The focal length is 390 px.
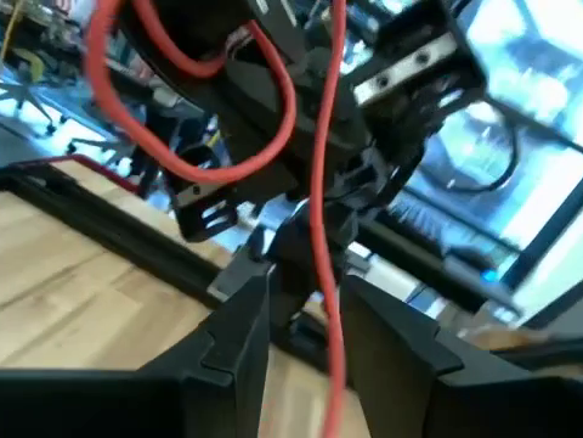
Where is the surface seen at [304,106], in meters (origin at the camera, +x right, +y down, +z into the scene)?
(0.006, -0.052, 0.185)

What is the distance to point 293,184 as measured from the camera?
0.199 m

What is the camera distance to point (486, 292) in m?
0.775

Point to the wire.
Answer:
(327, 280)

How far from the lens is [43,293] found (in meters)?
0.343

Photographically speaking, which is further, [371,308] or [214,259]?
[214,259]

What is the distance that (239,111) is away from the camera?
161 mm

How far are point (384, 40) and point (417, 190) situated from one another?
3.200 meters

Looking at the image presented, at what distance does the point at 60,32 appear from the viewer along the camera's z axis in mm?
1699

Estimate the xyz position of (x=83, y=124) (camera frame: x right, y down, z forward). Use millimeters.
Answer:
(-1593, -720, 2880)

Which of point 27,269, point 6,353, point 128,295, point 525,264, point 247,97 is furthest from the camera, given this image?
point 525,264

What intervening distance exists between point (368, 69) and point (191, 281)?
333mm

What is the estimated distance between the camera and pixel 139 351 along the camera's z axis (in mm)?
345

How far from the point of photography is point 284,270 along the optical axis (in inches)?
17.51

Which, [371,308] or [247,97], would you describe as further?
[247,97]

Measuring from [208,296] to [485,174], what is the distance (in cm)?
301.0

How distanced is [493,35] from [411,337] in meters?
3.408

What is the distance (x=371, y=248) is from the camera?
78.9 cm
